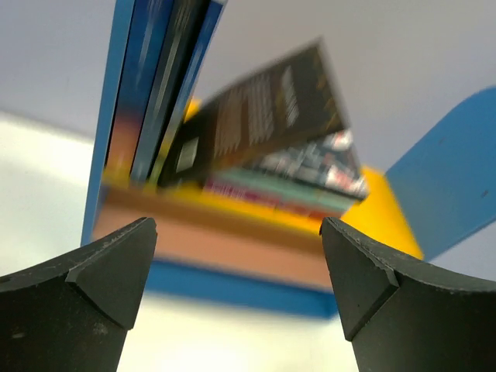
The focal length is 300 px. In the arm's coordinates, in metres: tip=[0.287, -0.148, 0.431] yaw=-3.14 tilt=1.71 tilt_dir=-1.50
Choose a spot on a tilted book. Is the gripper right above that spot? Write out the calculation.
Tilted book: at (263, 116)
Where the gripper would land: below the picture
Error right in the picture ≈ 0.039 m
Error up in the picture ≈ 0.198 m
Picture right, in the arm's axes = (cos(yaw), sin(yaw)) = (cos(-3.14), sin(-3.14)) = (-1.000, -0.002)
Picture up, in the arm's axes = (-sin(yaw), cos(yaw)) = (0.002, -1.000)
Move = error right · picture right + error up · picture up = 0.039 · (-1.000, -0.002) + 0.198 · (0.002, -1.000) = (-0.039, -0.198) m
Goal = tip + move = (0.287, -0.148) + (-0.039, -0.198) = (0.248, -0.346) m
Length of the move = √((-0.039)² + (-0.198)²) = 0.202 m
Lined up (within 0.02 m)? 0.202 ≥ 0.02, so no
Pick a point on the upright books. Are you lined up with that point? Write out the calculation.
Upright books: at (167, 77)
Where the gripper would land: below the picture
Error right in the picture ≈ -0.063 m
Error up in the picture ≈ 0.138 m
Picture right, in the arm's axes = (cos(yaw), sin(yaw)) = (cos(-3.14), sin(-3.14)) = (-1.000, -0.002)
Picture up, in the arm's axes = (-sin(yaw), cos(yaw)) = (0.002, -1.000)
Move = error right · picture right + error up · picture up = -0.063 · (-1.000, -0.002) + 0.138 · (0.002, -1.000) = (0.063, -0.138) m
Goal = tip + move = (0.287, -0.148) + (0.063, -0.138) = (0.350, -0.286) m
Length of the move = √(0.063² + (-0.138)²) = 0.152 m
Lined up (within 0.02 m)? 0.152 ≥ 0.02, so no
